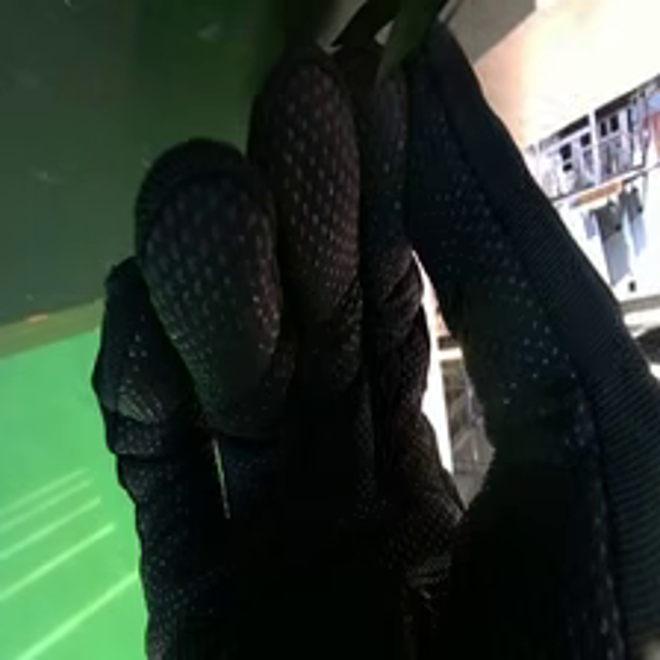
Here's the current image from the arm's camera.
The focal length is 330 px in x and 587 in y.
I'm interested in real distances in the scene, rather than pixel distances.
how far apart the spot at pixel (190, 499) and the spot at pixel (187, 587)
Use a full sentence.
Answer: The real-world distance between the spot at pixel (190, 499) and the spot at pixel (187, 587) is approximately 1.2 cm.
